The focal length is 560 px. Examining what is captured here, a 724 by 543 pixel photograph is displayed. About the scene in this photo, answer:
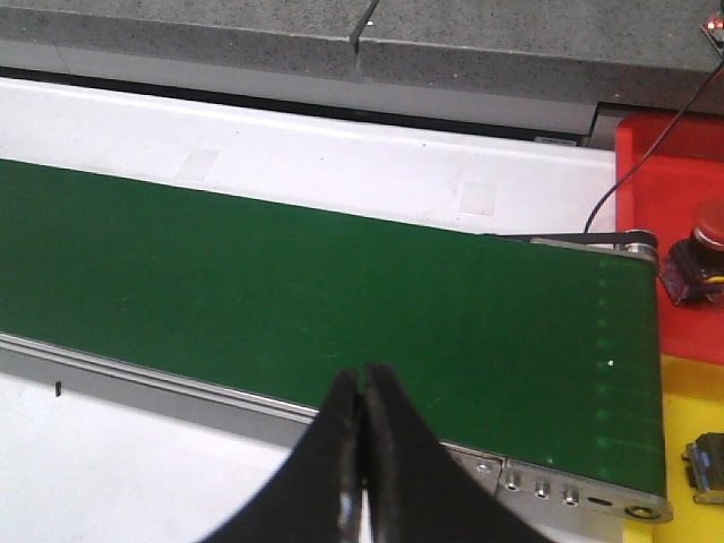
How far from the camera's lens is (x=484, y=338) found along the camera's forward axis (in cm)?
32.8

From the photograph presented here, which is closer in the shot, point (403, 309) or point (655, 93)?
point (403, 309)

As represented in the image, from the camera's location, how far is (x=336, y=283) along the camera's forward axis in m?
0.361

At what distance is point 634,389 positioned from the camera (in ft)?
0.994

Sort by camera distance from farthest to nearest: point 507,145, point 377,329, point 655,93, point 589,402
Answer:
point 507,145 > point 655,93 > point 377,329 > point 589,402

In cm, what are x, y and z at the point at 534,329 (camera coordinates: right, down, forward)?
(10.4, 4.2, 33.1)

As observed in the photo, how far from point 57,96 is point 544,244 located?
0.570 meters

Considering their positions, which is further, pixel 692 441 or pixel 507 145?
pixel 507 145

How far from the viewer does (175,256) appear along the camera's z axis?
38.7 cm

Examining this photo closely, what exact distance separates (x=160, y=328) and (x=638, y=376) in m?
0.282

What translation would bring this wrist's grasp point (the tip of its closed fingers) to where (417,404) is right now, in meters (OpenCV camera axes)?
(0.030, 0.048, 0.189)

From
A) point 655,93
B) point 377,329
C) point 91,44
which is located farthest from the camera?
point 91,44

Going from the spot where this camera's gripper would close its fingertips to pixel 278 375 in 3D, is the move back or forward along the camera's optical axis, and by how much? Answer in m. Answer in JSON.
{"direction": "forward", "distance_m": 0.206}

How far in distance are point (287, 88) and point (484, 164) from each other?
0.219m

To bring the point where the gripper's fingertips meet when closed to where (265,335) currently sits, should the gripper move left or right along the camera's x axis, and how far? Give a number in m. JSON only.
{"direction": "left", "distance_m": 0.060}

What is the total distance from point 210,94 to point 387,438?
598mm

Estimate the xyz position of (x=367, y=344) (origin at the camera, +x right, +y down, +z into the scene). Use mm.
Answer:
(5, 51, 332)

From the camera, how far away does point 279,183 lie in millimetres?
528

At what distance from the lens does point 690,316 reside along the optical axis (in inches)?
16.00

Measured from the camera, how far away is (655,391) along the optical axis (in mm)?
303

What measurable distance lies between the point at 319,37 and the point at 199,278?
266mm

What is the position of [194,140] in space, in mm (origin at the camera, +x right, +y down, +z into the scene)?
(-170, -122, 578)

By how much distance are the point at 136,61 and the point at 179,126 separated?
3.49 inches

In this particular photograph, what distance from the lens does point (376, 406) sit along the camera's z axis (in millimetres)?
94

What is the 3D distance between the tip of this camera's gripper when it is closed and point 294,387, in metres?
0.209

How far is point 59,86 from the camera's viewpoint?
2.148 feet
